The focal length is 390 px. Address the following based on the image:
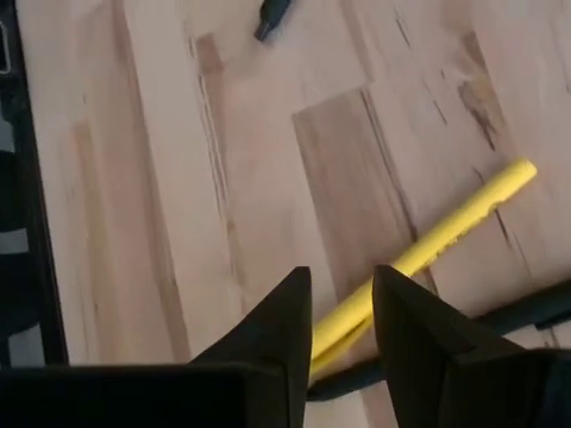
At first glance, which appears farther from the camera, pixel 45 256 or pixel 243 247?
pixel 45 256

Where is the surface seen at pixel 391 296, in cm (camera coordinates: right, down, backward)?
(2.3, 1.8, -8.2)

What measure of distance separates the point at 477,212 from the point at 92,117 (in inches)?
9.15

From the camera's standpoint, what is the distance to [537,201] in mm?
144

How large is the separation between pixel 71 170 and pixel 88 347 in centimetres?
11.4

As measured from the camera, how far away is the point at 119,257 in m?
0.23

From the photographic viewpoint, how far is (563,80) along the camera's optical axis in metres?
0.14

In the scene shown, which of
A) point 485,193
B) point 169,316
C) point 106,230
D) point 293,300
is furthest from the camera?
point 106,230

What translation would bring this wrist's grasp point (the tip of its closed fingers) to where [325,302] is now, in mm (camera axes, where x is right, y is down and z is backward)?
(3, 23, -70)

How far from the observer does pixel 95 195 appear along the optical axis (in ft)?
0.81

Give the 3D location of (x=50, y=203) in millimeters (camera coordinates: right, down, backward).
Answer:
(-158, -7, -264)

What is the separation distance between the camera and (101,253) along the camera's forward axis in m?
0.24

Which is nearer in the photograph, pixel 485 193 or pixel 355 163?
pixel 485 193

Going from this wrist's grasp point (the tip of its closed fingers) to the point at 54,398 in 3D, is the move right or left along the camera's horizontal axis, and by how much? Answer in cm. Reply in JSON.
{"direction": "left", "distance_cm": 3.6}

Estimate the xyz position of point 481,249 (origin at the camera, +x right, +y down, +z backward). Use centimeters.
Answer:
(7.9, 1.4, -15.2)

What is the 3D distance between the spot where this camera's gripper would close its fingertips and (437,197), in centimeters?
7.5

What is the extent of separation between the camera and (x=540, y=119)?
145 millimetres

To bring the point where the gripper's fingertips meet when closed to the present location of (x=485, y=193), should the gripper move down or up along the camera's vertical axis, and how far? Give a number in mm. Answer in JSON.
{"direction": "up", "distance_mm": 27}

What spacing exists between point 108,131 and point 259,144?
10.8cm

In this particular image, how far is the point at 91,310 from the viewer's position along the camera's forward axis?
0.24 metres

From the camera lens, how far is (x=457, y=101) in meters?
0.16

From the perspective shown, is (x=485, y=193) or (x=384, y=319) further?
(x=485, y=193)

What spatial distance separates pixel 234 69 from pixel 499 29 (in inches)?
4.96

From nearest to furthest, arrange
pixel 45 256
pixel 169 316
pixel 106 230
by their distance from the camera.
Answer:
1. pixel 169 316
2. pixel 106 230
3. pixel 45 256

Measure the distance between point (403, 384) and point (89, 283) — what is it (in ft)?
0.73

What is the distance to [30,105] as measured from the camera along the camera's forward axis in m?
0.28

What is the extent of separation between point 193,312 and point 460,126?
0.530 ft
